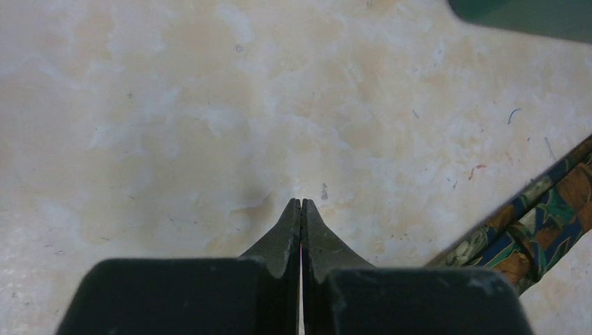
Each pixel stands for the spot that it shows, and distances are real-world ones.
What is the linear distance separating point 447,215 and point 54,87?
249mm

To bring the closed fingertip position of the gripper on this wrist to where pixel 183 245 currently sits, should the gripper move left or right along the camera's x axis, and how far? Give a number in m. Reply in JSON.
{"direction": "left", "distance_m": 0.061}

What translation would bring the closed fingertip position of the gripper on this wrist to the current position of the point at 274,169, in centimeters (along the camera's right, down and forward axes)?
(-1.6, -1.8, 2.7)

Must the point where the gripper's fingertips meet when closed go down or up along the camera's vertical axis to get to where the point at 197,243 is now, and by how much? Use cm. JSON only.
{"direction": "down", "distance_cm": 2.1}

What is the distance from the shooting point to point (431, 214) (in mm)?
215

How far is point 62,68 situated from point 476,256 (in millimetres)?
277

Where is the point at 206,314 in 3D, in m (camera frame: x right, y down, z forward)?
(-0.010, 0.015, 0.030)

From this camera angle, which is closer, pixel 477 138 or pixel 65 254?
pixel 65 254

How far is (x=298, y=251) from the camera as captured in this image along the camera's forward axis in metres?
0.087

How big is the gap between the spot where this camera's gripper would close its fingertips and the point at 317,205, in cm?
3.7

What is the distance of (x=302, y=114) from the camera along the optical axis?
184 mm

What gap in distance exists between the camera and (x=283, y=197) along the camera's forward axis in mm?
177

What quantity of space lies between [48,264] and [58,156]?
1.94 inches

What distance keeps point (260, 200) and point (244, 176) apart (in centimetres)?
1.6

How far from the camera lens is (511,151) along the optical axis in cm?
24.8

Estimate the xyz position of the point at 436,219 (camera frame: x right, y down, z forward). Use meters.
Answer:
(0.098, 0.037, 0.216)

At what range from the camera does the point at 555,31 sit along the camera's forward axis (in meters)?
0.255

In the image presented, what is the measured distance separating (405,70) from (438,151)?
0.063 meters

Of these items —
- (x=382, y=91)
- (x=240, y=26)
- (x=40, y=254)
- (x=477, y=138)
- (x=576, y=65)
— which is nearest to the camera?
(x=40, y=254)

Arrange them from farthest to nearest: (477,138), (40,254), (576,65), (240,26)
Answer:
(576,65)
(477,138)
(240,26)
(40,254)

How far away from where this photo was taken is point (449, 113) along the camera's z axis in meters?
0.227

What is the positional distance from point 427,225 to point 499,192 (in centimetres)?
7.8

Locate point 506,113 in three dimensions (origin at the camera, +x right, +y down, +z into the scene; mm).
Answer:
(172, -45, 249)

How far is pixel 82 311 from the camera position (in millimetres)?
30

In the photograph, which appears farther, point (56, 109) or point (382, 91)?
point (382, 91)

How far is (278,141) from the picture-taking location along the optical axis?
178mm

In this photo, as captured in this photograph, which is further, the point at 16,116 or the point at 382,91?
the point at 382,91
